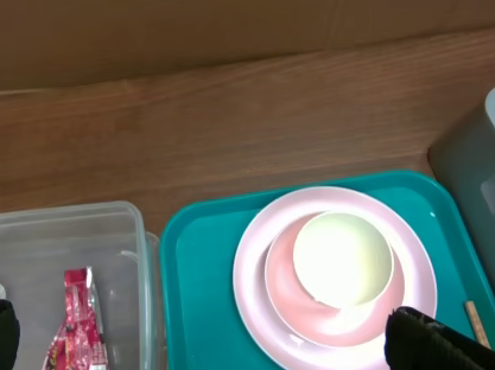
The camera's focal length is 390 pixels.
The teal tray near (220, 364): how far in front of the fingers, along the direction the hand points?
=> About 183 mm.
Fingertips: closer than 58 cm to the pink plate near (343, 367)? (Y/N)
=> Y
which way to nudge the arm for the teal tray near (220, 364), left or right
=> Hmm, right.
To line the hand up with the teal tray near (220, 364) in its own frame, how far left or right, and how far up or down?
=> The gripper should go 15 mm to the right and 242 mm down.
